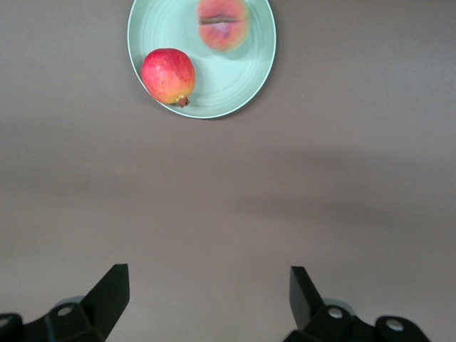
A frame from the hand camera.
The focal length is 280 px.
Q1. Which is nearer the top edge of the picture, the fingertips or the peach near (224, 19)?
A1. The peach near (224, 19).

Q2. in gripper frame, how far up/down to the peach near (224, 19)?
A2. 23.9cm up.

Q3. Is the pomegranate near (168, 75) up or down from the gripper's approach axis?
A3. Up.

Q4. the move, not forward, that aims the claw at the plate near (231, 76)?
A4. 1.7cm to the right; 18.1cm up.

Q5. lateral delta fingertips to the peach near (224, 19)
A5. 0.5cm to the right.

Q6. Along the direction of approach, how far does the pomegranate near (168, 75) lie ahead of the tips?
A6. 24.1cm.

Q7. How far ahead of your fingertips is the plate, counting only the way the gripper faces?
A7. 30.7cm.

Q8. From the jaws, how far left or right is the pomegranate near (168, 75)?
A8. 7.2cm to the left.

